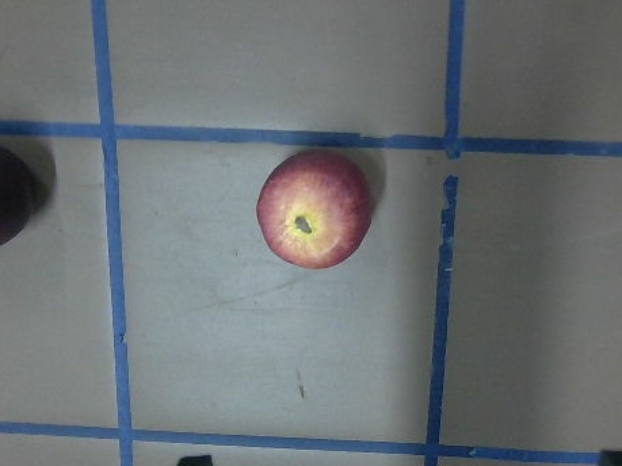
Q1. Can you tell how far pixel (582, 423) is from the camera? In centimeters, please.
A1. Along the camera's viewing axis, pixel (582, 423) is 46.7 cm out.

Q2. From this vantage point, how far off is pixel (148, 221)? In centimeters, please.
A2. The camera sees pixel (148, 221) at a depth of 46.4 cm.

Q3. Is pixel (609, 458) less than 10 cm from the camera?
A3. No

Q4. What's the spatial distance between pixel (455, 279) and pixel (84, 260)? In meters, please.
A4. Pixel (455, 279) and pixel (84, 260) are 0.273 m apart.

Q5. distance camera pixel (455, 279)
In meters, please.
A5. Pixel (455, 279) is at a depth of 0.451 m.

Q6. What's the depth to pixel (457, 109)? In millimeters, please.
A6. From the lens, pixel (457, 109) is about 423 mm away.

